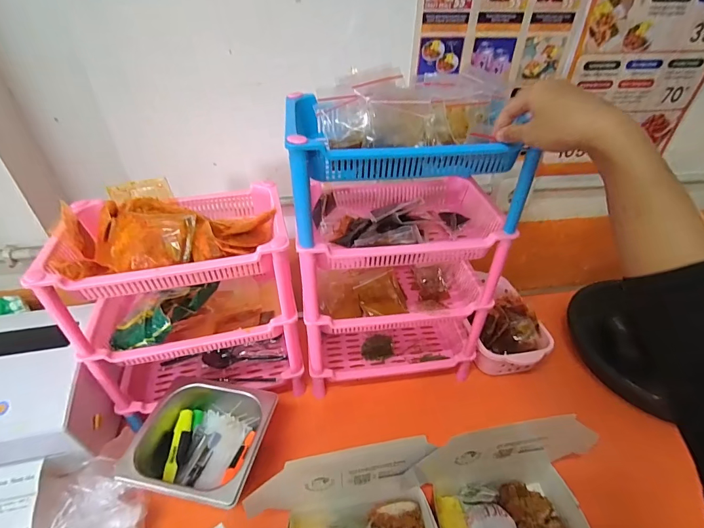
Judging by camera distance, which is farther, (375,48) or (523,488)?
(375,48)

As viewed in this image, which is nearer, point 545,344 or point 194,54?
point 194,54

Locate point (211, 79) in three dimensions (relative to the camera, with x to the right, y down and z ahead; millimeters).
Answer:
(-238, -313, 626)

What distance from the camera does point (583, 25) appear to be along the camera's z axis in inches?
25.30

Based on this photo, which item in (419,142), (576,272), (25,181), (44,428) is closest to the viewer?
(419,142)

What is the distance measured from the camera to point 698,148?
1.035 metres

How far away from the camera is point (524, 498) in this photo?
0.533 m

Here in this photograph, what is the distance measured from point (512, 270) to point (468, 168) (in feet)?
2.243

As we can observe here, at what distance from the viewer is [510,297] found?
2.610ft

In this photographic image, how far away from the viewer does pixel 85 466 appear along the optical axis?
542mm

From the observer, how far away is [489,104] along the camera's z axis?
490 mm

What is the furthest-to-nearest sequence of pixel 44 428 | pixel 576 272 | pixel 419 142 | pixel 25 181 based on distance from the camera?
pixel 576 272 → pixel 25 181 → pixel 44 428 → pixel 419 142

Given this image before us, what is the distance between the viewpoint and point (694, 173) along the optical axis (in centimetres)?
107.4

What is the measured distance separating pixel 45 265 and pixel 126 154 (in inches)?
12.46

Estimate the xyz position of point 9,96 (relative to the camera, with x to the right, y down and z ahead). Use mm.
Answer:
(-536, -262, 578)

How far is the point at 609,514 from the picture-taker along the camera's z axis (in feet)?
1.814

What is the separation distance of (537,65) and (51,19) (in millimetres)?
789

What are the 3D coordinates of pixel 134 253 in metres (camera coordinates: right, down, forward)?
(-0.274, -0.014, 0.464)

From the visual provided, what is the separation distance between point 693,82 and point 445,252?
66.8cm

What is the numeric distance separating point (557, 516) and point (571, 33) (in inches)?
30.48

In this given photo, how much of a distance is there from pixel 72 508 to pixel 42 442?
100mm

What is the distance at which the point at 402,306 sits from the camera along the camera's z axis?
63.1 centimetres
